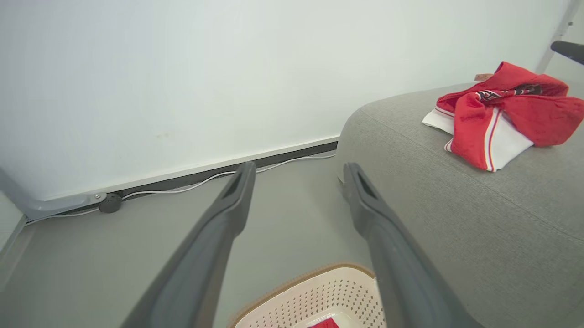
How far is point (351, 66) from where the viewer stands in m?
0.78

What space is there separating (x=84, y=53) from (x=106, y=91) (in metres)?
0.09

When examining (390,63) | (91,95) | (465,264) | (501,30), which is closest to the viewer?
(465,264)

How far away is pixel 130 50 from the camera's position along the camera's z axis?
1.670ft

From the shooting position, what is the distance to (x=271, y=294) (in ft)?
1.20

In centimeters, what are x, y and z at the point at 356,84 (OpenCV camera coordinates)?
(24.4, -28.4, 83.3)

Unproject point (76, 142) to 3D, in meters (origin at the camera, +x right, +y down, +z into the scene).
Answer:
(-0.572, -0.045, 0.562)

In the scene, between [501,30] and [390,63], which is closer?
[390,63]

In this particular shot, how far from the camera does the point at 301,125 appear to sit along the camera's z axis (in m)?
0.84

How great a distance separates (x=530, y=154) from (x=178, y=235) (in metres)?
0.80

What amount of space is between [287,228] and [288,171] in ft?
0.85

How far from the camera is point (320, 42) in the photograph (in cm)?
68.9

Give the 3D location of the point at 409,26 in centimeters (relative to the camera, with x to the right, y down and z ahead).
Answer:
(42.6, -48.3, 78.1)

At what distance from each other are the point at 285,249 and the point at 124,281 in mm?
391

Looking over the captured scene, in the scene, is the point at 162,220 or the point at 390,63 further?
the point at 390,63

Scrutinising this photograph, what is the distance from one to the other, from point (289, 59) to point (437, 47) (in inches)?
26.34

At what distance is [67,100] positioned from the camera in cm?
50.6

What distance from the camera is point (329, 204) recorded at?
0.72 metres

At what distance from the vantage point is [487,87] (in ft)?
1.20

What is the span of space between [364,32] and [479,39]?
67.7 cm

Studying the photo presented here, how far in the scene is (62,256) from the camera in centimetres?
54.2

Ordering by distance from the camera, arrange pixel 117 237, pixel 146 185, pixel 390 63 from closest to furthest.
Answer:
pixel 117 237
pixel 146 185
pixel 390 63
